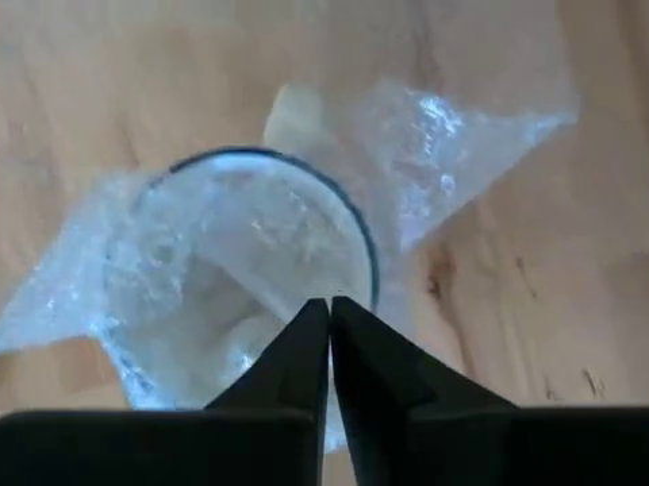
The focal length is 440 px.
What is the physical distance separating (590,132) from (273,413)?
255 millimetres

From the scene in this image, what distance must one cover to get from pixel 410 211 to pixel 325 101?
0.236ft

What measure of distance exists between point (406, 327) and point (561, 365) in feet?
0.28

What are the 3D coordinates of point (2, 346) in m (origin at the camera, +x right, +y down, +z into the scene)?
(-0.177, 0.057, 0.227)

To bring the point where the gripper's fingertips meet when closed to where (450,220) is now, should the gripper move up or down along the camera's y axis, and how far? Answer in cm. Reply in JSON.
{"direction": "up", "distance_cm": 3.0}

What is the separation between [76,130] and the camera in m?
0.22

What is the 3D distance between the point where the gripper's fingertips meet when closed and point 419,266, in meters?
0.13

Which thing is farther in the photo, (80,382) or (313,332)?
(80,382)

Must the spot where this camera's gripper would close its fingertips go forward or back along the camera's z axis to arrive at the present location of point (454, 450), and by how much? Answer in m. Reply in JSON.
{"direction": "back", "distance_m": 0.062}

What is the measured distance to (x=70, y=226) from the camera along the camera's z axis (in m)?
0.23

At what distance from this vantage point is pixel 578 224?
0.24 metres

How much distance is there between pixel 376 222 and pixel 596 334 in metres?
0.13

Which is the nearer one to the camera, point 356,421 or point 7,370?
point 356,421

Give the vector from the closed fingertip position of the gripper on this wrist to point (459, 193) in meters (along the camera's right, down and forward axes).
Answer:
(0.067, -0.044, 0.124)

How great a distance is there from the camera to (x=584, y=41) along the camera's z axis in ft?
0.76

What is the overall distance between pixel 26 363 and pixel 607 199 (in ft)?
1.06

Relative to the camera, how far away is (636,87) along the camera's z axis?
0.771 feet

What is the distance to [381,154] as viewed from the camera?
9.08 inches

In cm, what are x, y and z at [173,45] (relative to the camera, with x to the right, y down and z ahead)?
(-7.9, -10.3, 22.3)

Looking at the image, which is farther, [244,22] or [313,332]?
[244,22]

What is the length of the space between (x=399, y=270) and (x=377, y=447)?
166 mm

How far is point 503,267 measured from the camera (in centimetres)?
23.7

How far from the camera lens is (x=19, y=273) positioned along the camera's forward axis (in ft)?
0.74

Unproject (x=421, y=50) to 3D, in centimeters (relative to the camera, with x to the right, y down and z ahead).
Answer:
(4.9, -9.9, 22.9)

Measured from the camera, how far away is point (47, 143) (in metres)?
0.22
